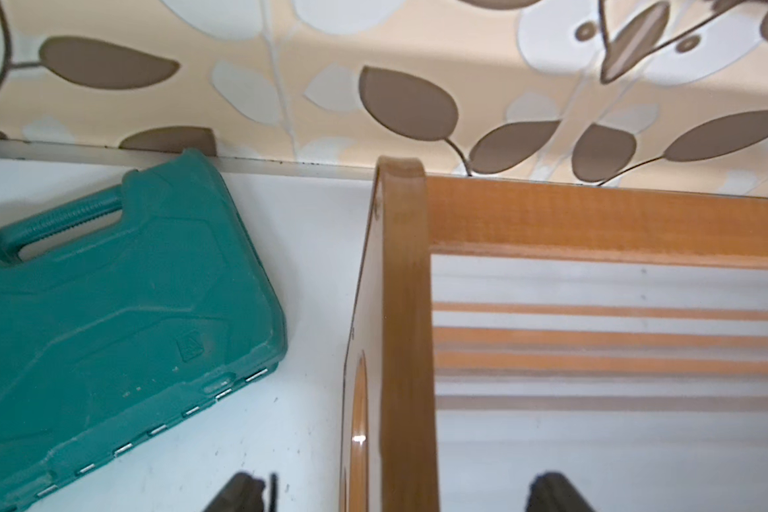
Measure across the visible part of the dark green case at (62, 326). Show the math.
Real size ≈ 19.3 cm
Edge pixels: (23, 220), (112, 458)
Size in the image = √((112 − 23)² + (458 − 220)²) = 254 px
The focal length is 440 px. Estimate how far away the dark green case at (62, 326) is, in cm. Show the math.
Distance = focal length × real size ÷ size in the image = 440 × 19.3 ÷ 254 = 33.4 cm
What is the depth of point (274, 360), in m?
0.348
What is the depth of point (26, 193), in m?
0.404
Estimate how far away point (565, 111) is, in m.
0.420
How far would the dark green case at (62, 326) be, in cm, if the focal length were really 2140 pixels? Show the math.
Distance = focal length × real size ÷ size in the image = 2140 × 19.3 ÷ 254 = 162.6 cm
